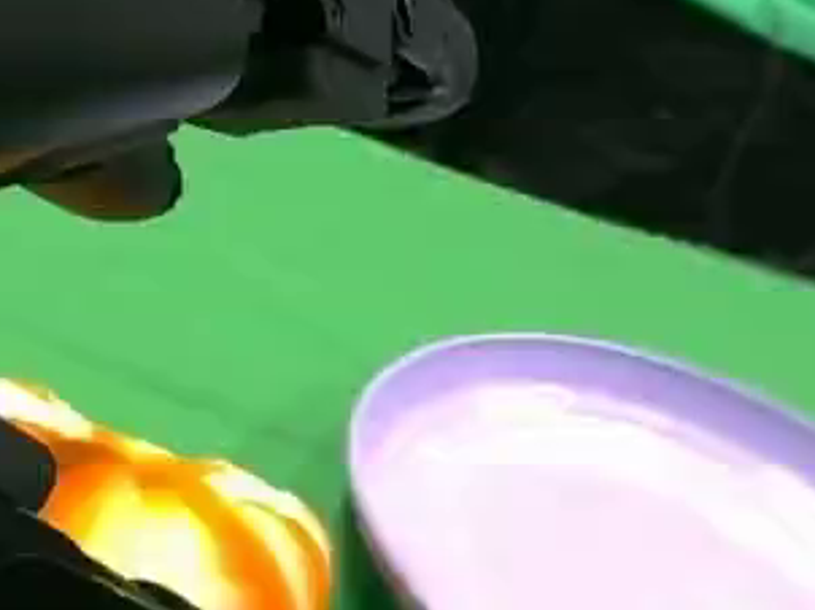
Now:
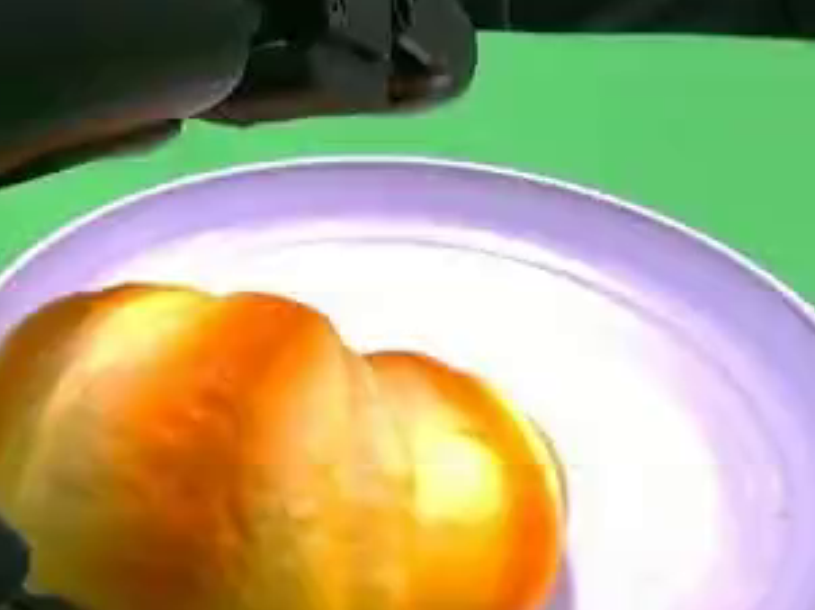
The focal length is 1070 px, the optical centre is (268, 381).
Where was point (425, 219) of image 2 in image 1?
[692, 416]
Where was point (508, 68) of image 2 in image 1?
[744, 295]
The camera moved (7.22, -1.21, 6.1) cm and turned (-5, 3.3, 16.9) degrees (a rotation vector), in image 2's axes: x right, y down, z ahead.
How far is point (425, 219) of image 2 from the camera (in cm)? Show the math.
Same point in image 1: (692, 416)
Lens distortion: small
Without the rotation = (692, 416) rotated by (5, -3.3, -16.9) degrees = (604, 210)
Disparity in x = 604 - 425 = 179 px
Pixels from centre = 604 - 268 = 336 px
Depth = (focal length * move right - pixels from centre * move ahead) / disparity = (1070 * 7.22 - 336 * 6.1) / 179 = (7725.4 - 2049.6) / 179 = 5675.8 / 179 = 31.7 cm
